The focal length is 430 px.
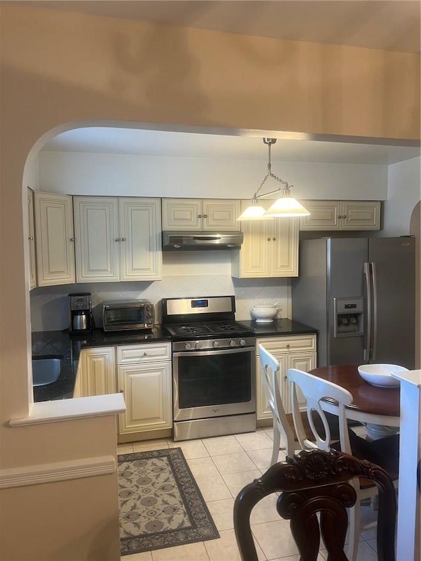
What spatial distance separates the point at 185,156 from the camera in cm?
386

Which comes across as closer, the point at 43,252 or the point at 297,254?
the point at 43,252

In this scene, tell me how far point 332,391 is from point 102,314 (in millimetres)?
2372

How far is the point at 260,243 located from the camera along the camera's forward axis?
4125mm

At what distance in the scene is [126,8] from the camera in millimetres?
1593

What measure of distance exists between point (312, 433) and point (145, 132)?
231cm

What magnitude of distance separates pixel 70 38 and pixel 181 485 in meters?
2.77

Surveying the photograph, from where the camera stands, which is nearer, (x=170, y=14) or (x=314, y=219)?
(x=170, y=14)

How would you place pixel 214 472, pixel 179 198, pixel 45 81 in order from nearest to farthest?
pixel 45 81, pixel 214 472, pixel 179 198

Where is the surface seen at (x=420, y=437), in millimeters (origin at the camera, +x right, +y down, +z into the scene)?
(817, 613, 1677)

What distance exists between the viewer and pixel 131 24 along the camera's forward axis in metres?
1.68

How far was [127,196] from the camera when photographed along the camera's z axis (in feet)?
12.4

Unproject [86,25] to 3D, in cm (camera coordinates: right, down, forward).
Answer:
(-47, -97, 164)

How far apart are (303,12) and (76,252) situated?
2.62m

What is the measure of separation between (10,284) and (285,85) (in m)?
1.40

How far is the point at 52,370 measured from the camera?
10.3 feet

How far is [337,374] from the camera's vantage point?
2887 mm

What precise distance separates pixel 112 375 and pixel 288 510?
259 cm

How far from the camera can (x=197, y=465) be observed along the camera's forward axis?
331cm

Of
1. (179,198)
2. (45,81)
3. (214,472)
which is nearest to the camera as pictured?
(45,81)

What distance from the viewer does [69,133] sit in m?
3.05

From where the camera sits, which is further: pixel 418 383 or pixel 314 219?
pixel 314 219

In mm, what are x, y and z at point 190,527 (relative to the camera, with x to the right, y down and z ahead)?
(-121, 1491, 2590)
